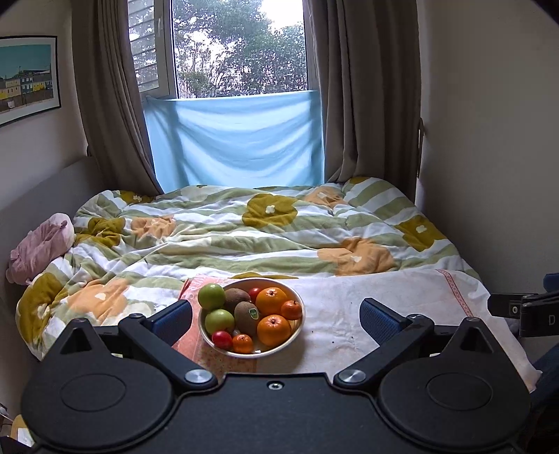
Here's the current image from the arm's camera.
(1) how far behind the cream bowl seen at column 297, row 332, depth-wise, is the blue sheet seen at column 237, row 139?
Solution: 111.7 centimeters
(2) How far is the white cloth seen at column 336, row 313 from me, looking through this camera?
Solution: 49.5 centimeters
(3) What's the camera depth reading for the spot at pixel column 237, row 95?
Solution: 141.8 centimeters
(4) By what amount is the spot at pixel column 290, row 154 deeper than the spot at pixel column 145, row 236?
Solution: 47.0 centimeters
